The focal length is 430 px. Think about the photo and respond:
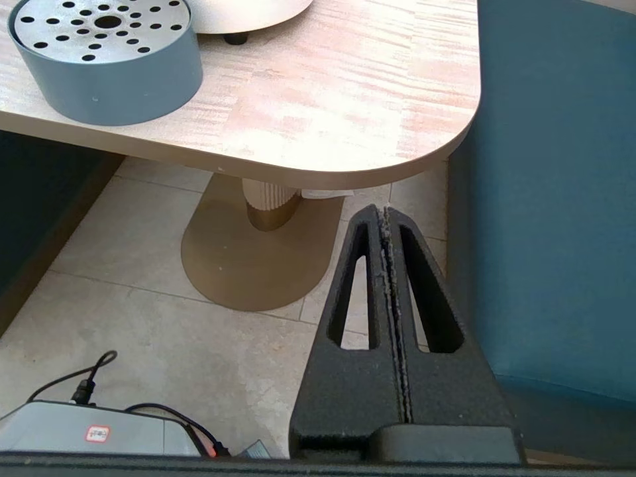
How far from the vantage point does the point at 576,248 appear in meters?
0.650

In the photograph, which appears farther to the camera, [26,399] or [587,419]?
[26,399]

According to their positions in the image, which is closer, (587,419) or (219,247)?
(587,419)

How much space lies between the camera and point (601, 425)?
602mm

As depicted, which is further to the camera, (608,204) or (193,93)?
(608,204)

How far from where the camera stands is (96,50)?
0.964 feet

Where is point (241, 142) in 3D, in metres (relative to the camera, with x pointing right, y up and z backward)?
(-0.056, 0.071, -0.321)

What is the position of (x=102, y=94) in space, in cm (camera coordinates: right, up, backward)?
(-14.4, 9.7, -29.5)

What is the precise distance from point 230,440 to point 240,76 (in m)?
0.739

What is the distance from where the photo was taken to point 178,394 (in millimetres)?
913

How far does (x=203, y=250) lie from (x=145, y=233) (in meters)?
0.166

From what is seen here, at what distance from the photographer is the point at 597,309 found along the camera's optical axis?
59.1 cm

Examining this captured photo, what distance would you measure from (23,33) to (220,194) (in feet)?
3.034

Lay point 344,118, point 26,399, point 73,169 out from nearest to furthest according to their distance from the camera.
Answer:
point 344,118 → point 26,399 → point 73,169

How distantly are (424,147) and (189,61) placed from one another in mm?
191

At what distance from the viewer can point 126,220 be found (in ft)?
3.830

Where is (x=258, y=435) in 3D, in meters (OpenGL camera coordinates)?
(-0.119, -0.396, -0.866)

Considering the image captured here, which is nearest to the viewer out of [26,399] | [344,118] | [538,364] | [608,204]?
[344,118]

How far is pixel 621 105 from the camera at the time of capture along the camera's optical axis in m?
0.864

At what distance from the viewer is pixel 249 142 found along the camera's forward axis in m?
0.322

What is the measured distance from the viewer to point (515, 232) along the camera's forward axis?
0.669 m

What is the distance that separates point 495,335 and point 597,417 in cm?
19.1

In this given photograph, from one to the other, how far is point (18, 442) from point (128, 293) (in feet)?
1.409
